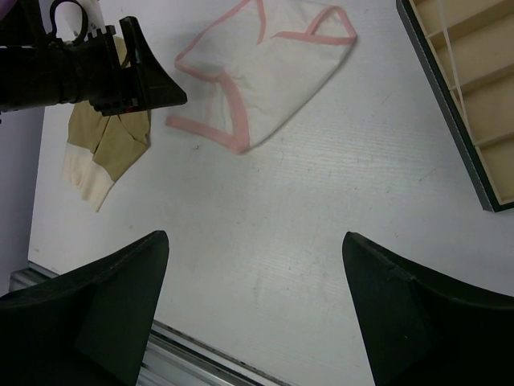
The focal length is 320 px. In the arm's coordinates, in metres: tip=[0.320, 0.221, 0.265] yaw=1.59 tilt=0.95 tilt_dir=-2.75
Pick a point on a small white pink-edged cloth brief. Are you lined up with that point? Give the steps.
Small white pink-edged cloth brief: pixel (259, 62)
Where the gripper would land, going straight down: (350, 207)
Gap right in the picture ≈ -0.122 m
Gap up in the picture ≈ 0.197 m
Picture right, in the arm's axes = (cos(yaw), sin(yaw)) = (cos(1.59), sin(1.59)) = (-0.019, 1.000)
Picture up, in the arm's axes = (-sin(yaw), cos(yaw)) = (-1.000, -0.019)
Move = gap right * picture right + gap up * picture up = -0.122 * (-0.019, 1.000) + 0.197 * (-1.000, -0.019) = (-0.195, -0.126) m
New position = tip + move = (0.320, 0.221) + (-0.195, -0.126) = (0.125, 0.095) m
Length of the move = sqrt((-0.195)^2 + (-0.126)^2) = 0.232 m
Lined up (within 0.02 m)? 0.232 >= 0.02, so no
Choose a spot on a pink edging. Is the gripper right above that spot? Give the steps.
Pink edging: pixel (238, 141)
Where the gripper would land, going straight down: (350, 207)
Gap right in the picture ≈ -0.156 m
Gap up in the picture ≈ 0.091 m
Picture right, in the arm's axes = (cos(yaw), sin(yaw)) = (cos(1.59), sin(1.59)) = (-0.019, 1.000)
Picture up, in the arm's axes = (-sin(yaw), cos(yaw)) = (-1.000, -0.019)
Move = gap right * picture right + gap up * picture up = -0.156 * (-0.019, 1.000) + 0.091 * (-1.000, -0.019) = (-0.088, -0.158) m
New position = tip + move = (0.320, 0.221) + (-0.088, -0.158) = (0.232, 0.063) m
Length of the move = sqrt((-0.088)^2 + (-0.158)^2) = 0.181 m
Lined up (within 0.02 m)? 0.181 >= 0.02, so no
